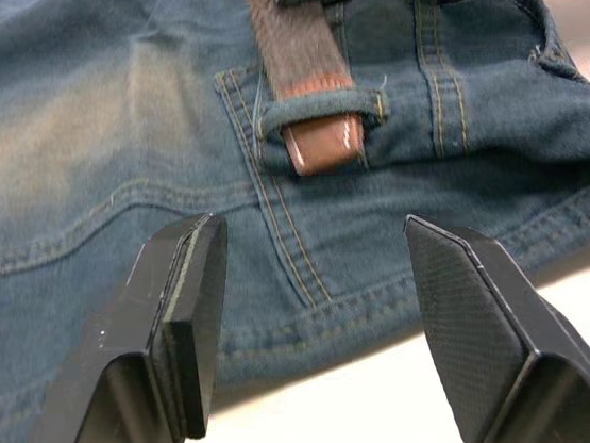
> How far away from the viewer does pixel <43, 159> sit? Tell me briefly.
From the lens, pixel <43, 159> is about 8.0 inches away.
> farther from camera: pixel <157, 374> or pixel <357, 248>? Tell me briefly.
Of pixel <157, 374> and pixel <357, 248>, the one with the larger depth is pixel <357, 248>.
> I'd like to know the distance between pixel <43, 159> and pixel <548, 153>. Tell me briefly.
Measured point to point, pixel <43, 159> and pixel <548, 153> are 8.9 inches apart.
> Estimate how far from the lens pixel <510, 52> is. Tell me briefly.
From the viewpoint of this photo, pixel <510, 52> is 7.7 inches away.
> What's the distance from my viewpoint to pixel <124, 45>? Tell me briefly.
From where the picture was taken, pixel <124, 45> is about 9.8 inches away.
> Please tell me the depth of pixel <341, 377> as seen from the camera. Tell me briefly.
From the lens, pixel <341, 377> is about 5.4 inches away.
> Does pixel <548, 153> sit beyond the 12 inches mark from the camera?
no
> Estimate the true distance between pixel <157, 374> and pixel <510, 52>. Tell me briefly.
The direct distance between pixel <157, 374> and pixel <510, 52> works out to 8.2 inches.
